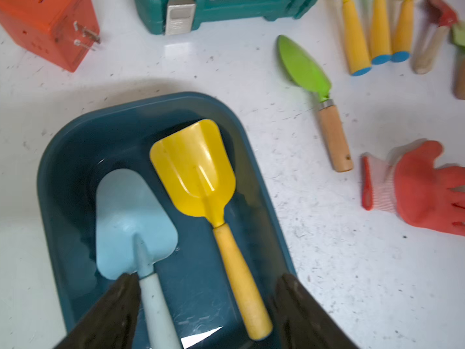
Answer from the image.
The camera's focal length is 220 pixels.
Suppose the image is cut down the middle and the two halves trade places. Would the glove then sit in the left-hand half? yes
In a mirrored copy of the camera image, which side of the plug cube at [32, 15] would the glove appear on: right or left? left
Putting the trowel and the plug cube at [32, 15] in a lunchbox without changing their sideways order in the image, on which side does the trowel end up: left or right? right
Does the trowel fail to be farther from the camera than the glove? yes
